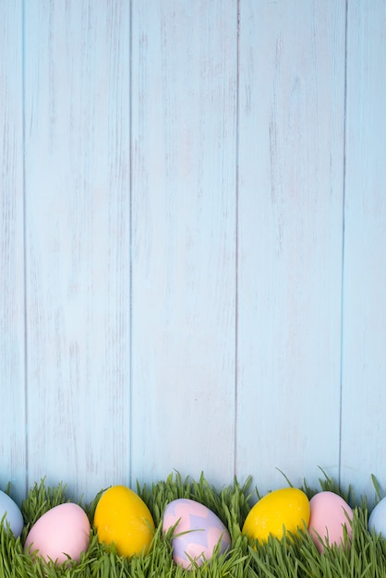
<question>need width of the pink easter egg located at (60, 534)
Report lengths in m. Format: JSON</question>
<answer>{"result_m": 0.045}</answer>
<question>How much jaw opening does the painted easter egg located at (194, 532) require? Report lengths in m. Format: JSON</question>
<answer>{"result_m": 0.042}</answer>
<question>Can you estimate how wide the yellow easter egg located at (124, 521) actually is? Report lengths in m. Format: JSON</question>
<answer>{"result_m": 0.044}</answer>
